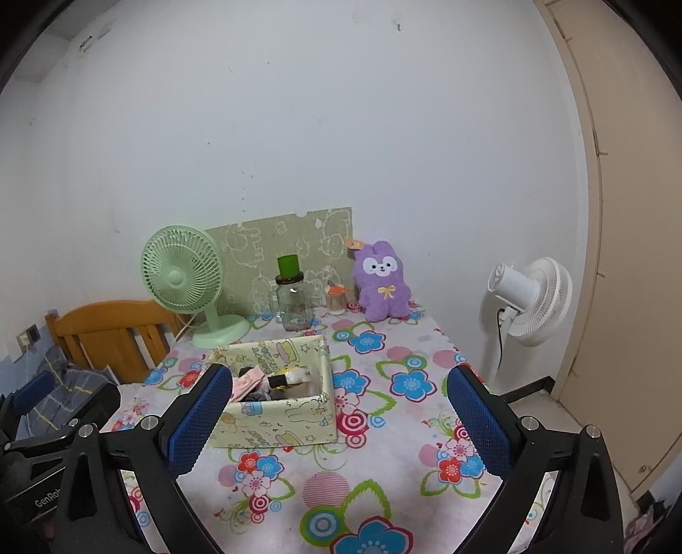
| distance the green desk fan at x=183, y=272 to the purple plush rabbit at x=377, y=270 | 46.5 centimetres |
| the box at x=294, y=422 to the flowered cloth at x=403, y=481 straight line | 15.6 centimetres |
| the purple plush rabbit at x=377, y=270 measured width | 11.7 centimetres |
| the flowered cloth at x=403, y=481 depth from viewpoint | 24.9 centimetres |
